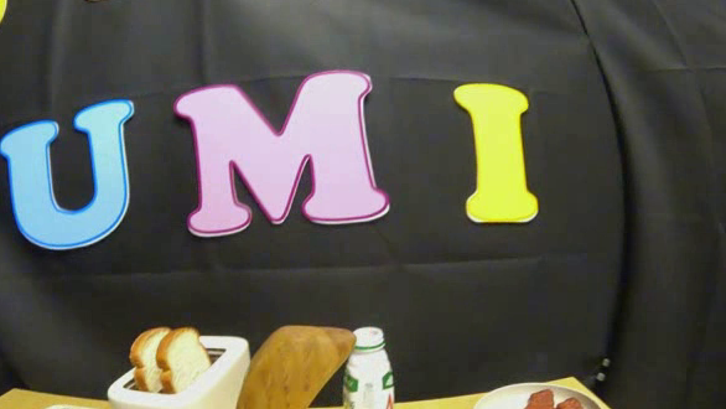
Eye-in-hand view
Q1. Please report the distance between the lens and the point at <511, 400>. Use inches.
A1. 21.7

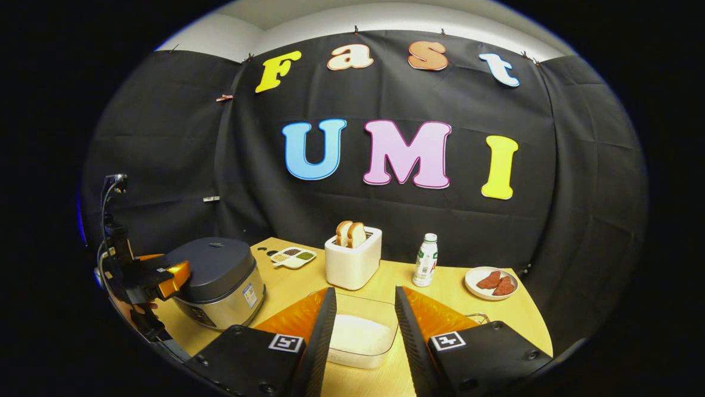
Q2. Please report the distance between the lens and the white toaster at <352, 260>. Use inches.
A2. 19.6

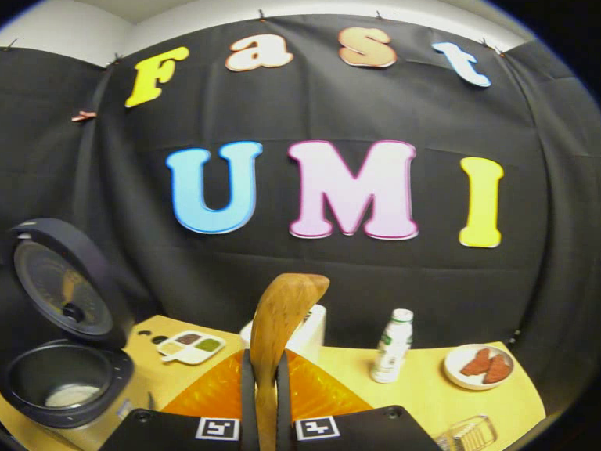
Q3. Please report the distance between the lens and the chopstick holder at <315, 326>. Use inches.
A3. 17.9

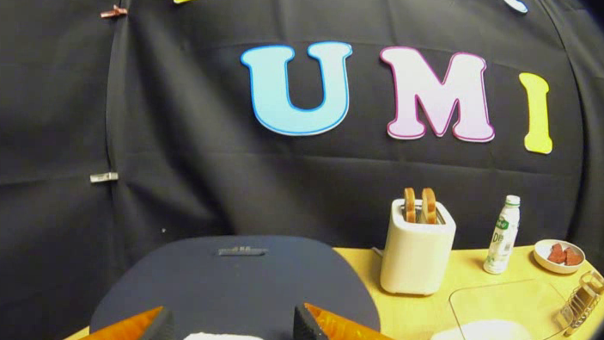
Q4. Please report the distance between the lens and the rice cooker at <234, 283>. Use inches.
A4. 8.3

